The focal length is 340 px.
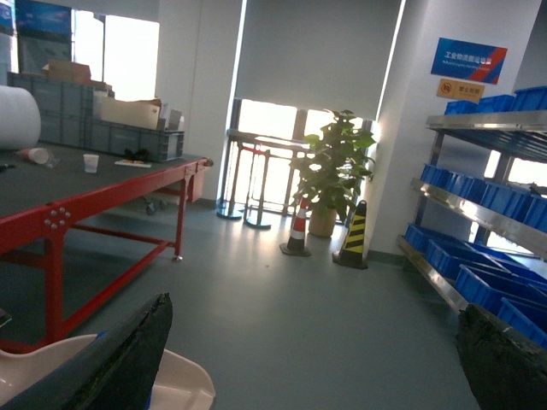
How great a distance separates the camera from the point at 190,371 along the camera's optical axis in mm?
382

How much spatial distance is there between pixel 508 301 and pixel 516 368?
2.183 metres

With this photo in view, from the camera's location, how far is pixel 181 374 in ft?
1.252

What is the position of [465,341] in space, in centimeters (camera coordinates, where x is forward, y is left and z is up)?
(9.2, -5.0, -3.5)

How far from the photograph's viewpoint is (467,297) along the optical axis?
2.169 meters

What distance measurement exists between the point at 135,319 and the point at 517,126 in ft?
7.765

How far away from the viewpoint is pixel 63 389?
64mm

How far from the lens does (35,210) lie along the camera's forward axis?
1.194 meters

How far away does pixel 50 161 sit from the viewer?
6.322 feet

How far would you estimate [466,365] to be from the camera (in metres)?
0.091

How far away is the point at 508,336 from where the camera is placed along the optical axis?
0.264 feet

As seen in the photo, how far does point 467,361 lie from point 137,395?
0.085 metres

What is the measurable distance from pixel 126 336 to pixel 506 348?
86 millimetres

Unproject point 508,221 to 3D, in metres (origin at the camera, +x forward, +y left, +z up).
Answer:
(1.874, -1.262, -0.053)

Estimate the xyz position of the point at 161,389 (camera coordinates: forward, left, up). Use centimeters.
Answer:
(37.2, 12.8, -19.5)

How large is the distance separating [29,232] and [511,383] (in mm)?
1433

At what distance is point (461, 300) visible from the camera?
7.177 ft

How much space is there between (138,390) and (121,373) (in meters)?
0.011

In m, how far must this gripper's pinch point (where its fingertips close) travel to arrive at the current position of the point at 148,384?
0.049
